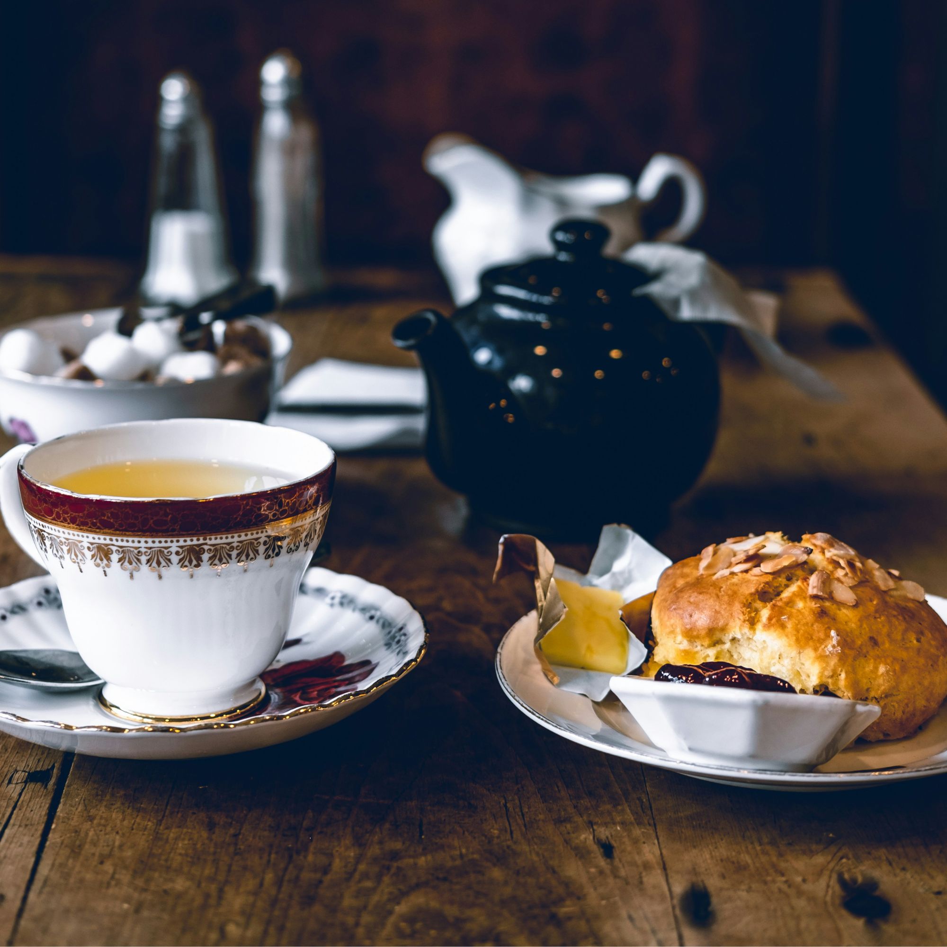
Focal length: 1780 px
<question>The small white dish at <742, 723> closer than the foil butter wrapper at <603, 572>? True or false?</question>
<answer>True</answer>
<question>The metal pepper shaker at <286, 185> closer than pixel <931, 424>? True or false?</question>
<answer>False</answer>
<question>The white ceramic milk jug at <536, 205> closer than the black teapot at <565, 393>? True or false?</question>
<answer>False</answer>
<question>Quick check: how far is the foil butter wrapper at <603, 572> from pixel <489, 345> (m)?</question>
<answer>0.120 m</answer>
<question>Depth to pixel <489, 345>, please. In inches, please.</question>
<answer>26.3 in</answer>
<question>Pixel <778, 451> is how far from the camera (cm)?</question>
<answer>80.5 cm</answer>
